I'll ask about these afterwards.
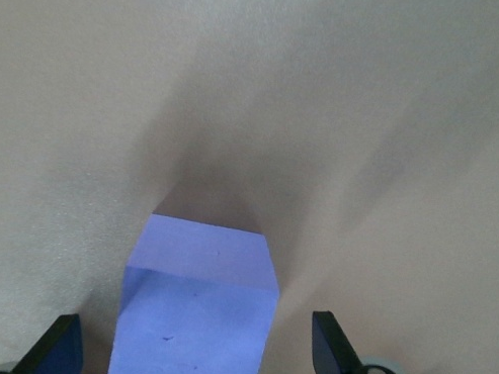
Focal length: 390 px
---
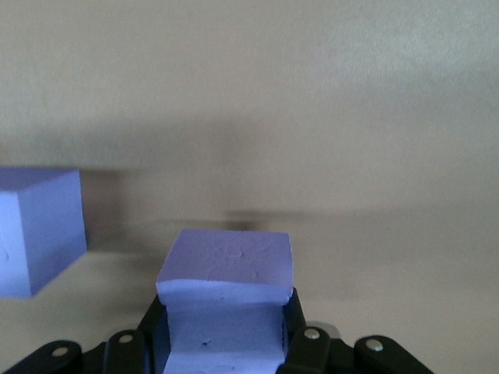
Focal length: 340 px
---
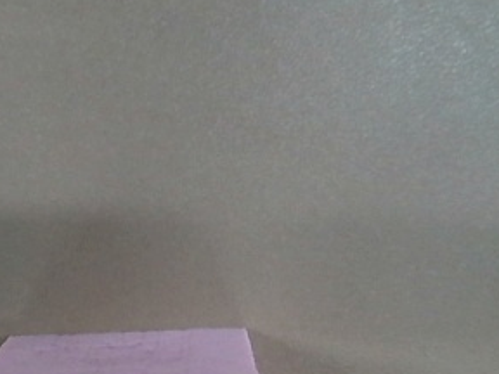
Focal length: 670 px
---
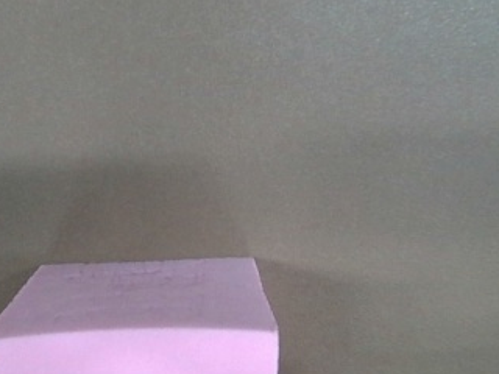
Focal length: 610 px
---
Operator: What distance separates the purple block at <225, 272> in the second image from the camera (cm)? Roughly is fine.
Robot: 14 cm
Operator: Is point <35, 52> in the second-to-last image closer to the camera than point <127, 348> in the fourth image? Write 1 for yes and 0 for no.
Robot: 0
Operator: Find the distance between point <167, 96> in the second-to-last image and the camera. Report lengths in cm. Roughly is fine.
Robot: 17 cm
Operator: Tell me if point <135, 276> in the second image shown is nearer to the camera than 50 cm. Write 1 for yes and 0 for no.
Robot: 1
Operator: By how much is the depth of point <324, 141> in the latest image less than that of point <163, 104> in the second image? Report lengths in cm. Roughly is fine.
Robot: 4 cm
